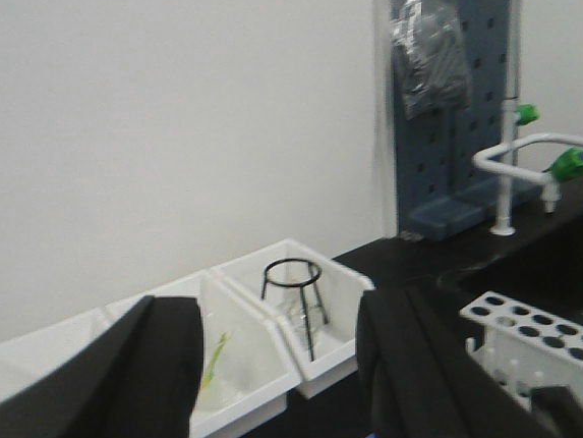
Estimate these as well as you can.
1. Which is nearer to us in this shot, pixel (x=291, y=220) or pixel (x=205, y=299)?
Pixel (x=205, y=299)
2. Order pixel (x=83, y=22) and pixel (x=302, y=174) by distance to the camera: which is closest?
Pixel (x=83, y=22)
3. Pixel (x=366, y=127) and pixel (x=483, y=314): which is further from the camera?
Pixel (x=366, y=127)
4. Taking depth into account, what's the distance between pixel (x=302, y=174) and pixel (x=205, y=299)? Report lengths in cm. Roughly is fine.
29 cm
5. Range to pixel (x=475, y=124)? Report lengths in cm. Roughly is fine.
113 cm
6. What's the distance between pixel (x=475, y=124) and pixel (x=366, y=127)? Report lengths in cm. Roughly is fine.
31 cm
